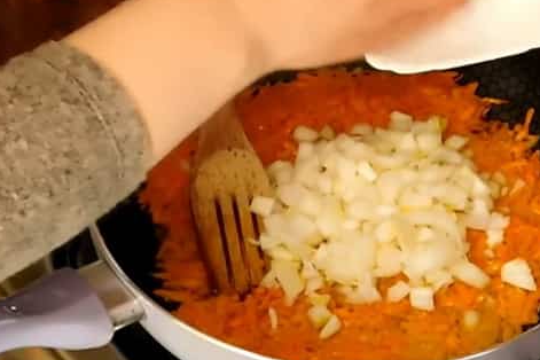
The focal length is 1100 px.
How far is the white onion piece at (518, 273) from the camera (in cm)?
70.7
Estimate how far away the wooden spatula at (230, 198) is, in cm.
69.9
